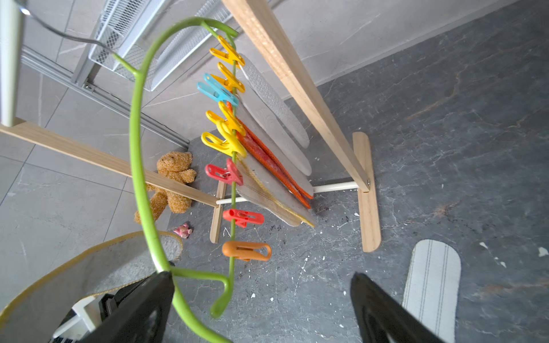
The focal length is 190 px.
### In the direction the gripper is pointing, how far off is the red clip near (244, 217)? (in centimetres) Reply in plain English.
Measured along the approach axis, the fingertips are short of the red clip near (244, 217) by 10.4 cm.

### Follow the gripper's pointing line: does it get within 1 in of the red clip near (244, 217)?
nope

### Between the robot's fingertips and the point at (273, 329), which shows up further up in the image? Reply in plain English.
In the image, the robot's fingertips appear further up.

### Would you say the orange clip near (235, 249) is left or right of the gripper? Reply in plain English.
Measured against the claw, the orange clip near (235, 249) lies left.

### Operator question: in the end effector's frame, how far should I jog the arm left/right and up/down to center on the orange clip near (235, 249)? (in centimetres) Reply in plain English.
The alignment correction needed for the orange clip near (235, 249) in the gripper frame is 3.0 cm to the left and 6.0 cm down.

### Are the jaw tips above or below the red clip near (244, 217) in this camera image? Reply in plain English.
The jaw tips appear below the red clip near (244, 217) in the camera image.

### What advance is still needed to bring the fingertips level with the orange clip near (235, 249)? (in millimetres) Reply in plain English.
The gripper's remaining advance to be level with the orange clip near (235, 249) is 74 mm.

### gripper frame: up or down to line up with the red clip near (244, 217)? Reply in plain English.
In the gripper's own frame, pointing straight at the red clip near (244, 217) requires the gripper to move down.

